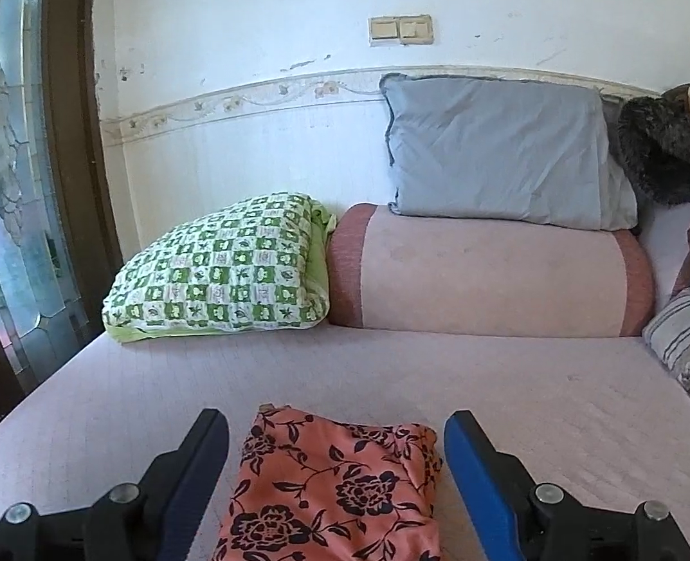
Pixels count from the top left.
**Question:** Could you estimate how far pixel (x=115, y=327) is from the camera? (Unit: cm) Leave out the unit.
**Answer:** 81.8

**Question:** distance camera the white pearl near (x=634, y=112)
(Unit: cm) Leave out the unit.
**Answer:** Can't see any white pearl.

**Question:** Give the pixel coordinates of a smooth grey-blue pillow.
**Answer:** (x=499, y=155)

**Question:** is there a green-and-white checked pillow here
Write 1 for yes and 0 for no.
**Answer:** 1

